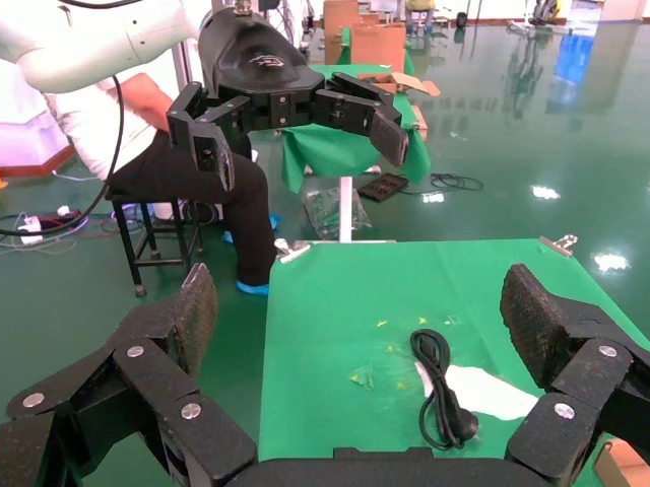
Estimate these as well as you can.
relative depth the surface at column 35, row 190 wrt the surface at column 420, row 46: -3.05 m
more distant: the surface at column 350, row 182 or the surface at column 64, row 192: the surface at column 64, row 192
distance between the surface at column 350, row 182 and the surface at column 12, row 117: 1.97 m
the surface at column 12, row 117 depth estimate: 2.47 m
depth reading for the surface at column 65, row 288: 1.79 m
